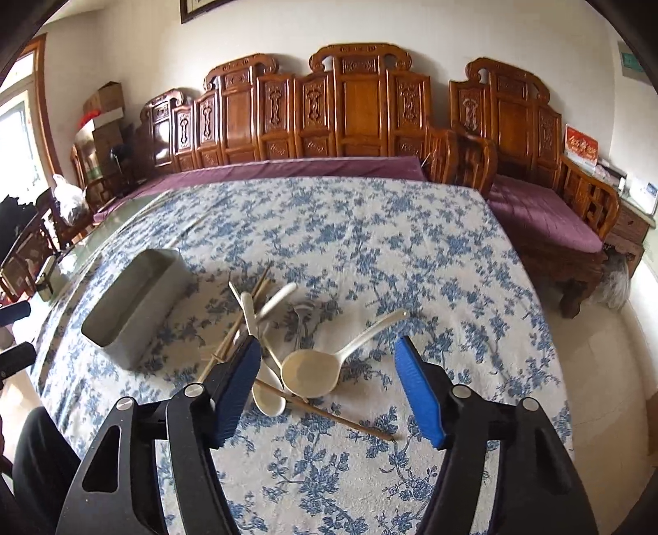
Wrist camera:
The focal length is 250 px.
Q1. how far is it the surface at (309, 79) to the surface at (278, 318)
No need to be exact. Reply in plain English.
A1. Measured point to point, the surface at (309, 79) and the surface at (278, 318) are 130cm apart.

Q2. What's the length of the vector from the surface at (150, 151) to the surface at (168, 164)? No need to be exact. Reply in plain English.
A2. A straight line from the surface at (150, 151) to the surface at (168, 164) would be 26cm long.

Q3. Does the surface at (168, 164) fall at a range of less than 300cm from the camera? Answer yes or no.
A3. Yes.

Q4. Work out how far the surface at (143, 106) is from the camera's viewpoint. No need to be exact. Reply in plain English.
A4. The surface at (143, 106) is at a depth of 124cm.

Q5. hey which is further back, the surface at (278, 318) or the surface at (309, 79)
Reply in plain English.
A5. Measured from the camera, the farther of the surface at (278, 318) and the surface at (309, 79) is the surface at (309, 79).

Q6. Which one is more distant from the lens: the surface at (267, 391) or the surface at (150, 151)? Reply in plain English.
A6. Between the surface at (150, 151) and the surface at (267, 391), the one that lies farther from the camera is the surface at (150, 151).

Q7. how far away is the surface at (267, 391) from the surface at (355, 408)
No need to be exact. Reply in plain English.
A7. The surface at (267, 391) lies at a distance from the surface at (355, 408) of about 9cm.

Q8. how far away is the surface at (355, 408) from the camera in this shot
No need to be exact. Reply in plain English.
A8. Seen from the camera, the surface at (355, 408) lies at a depth of 23cm.

